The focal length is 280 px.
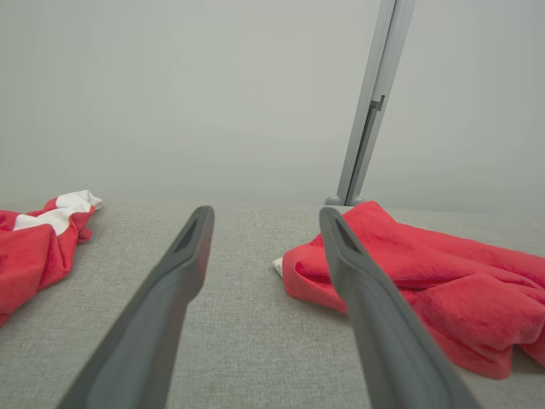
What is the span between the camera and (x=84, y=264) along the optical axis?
0.27 m

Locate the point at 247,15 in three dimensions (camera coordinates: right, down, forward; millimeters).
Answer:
(-50, -373, 536)

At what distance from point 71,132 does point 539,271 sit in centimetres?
83.8

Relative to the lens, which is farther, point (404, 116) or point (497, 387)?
point (404, 116)

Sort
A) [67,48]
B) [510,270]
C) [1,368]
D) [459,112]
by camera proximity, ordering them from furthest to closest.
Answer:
[459,112] → [67,48] → [510,270] → [1,368]

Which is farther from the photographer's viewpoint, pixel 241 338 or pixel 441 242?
pixel 441 242

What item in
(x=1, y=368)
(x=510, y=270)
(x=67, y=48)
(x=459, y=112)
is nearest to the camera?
(x=1, y=368)

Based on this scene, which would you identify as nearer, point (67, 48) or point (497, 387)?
point (497, 387)

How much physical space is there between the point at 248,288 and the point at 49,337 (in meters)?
0.15

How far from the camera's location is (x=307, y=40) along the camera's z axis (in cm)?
56.3

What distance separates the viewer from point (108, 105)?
0.61m

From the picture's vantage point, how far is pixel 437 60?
591mm

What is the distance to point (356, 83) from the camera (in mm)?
609

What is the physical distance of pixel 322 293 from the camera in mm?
220

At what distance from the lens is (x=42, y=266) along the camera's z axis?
0.751 ft

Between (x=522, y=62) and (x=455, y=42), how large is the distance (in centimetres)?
17.5

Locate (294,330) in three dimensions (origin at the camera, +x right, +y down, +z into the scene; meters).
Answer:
(0.018, 0.099, 0.222)

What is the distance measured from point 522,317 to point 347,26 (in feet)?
1.89

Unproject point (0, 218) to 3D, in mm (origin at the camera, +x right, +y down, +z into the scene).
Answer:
(-258, 14, 258)

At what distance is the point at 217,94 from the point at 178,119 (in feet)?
0.34

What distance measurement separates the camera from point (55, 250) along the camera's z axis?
9.76 inches

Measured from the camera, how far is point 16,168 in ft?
2.19

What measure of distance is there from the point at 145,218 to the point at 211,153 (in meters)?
0.35
